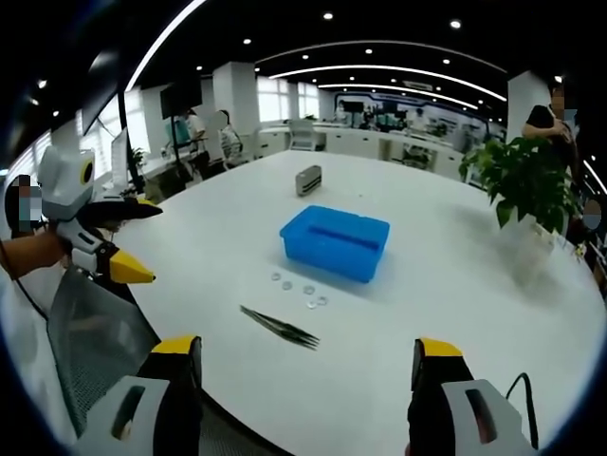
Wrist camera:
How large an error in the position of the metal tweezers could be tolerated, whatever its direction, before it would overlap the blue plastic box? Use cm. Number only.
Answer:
10.7
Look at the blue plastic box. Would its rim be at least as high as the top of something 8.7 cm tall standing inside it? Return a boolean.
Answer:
false
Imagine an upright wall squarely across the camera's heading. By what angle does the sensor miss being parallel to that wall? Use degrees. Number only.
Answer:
32
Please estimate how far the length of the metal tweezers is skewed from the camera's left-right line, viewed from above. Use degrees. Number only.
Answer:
30
